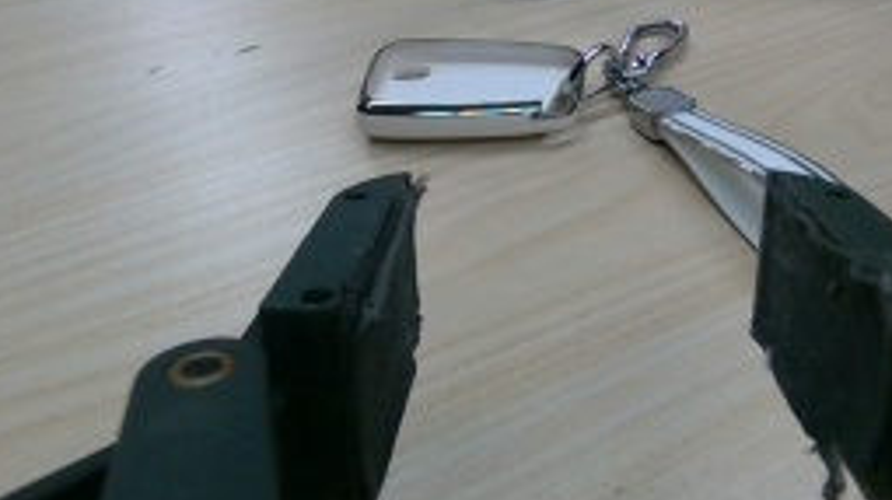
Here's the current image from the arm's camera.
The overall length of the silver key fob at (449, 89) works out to 0.066 m.
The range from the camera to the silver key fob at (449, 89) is 0.226 m.
